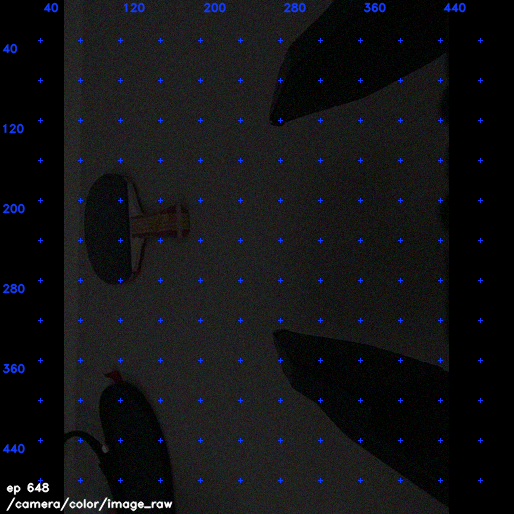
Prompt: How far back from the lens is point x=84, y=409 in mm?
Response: 459

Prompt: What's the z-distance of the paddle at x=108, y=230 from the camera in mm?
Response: 361

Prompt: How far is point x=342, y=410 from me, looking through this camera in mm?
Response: 63

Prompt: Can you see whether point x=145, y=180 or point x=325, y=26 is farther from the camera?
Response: point x=145, y=180

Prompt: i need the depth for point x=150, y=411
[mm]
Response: 343

